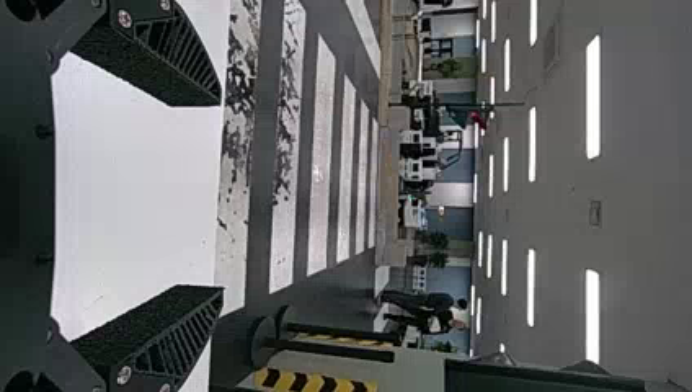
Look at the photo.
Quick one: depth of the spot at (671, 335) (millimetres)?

Approximately 2395 millimetres

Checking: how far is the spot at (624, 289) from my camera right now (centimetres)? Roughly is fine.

Approximately 298 centimetres

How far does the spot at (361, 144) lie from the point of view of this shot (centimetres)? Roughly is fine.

Approximately 508 centimetres

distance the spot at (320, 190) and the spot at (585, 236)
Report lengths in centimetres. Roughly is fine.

Approximately 289 centimetres

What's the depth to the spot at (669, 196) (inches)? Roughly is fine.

Approximately 97 inches

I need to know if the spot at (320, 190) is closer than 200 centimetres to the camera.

No

